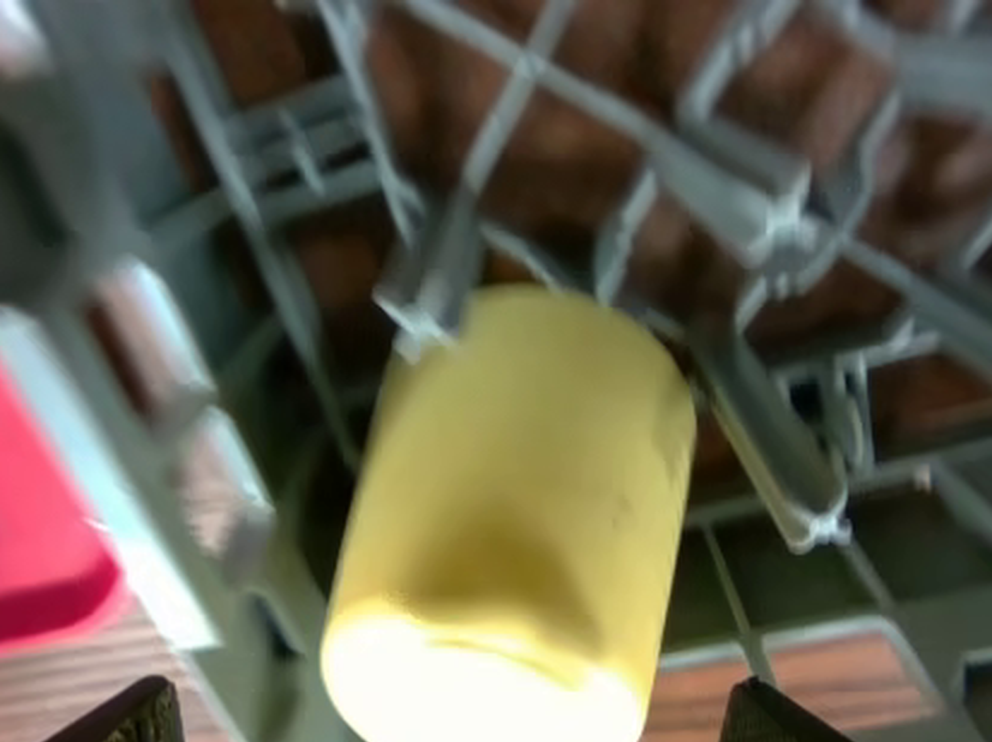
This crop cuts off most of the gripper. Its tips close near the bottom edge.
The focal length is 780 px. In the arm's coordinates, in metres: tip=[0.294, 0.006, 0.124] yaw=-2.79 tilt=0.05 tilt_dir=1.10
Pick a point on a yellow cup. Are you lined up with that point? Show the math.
Yellow cup: at (508, 541)
Going straight down, the gripper lands at: (462, 505)
Gap right in the image ~ 0.008 m
Gap up in the image ~ -0.004 m
Image right, in the arm's axes = (cos(yaw), sin(yaw)) = (cos(-2.79), sin(-2.79)) = (-0.939, -0.344)
Image up, in the arm's axes = (-sin(yaw), cos(yaw)) = (0.344, -0.939)
Move = gap right * image right + gap up * image up = 0.008 * (-0.939, -0.344) + (-0.004) * (0.344, -0.939) = (-0.009, 0.001) m
Target = tip + move = (0.294, 0.006) + (-0.009, 0.001) = (0.285, 0.007) m
Length of the move = sqrt((-0.009)**2 + 0.001**2) = 0.009 m
Lined up (within 0.02 m)? 0.009 < 0.02, so yes
